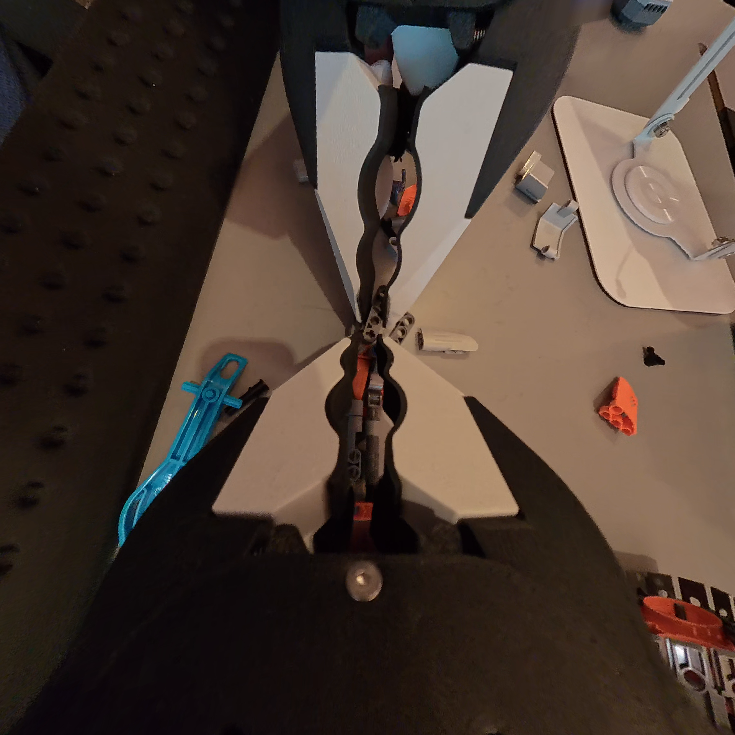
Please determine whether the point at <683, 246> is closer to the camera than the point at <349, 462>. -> no
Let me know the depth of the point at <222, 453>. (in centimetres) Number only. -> 8
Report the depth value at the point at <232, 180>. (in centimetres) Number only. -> 19
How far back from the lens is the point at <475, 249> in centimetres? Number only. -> 23
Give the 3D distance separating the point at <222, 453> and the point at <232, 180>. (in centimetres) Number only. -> 18
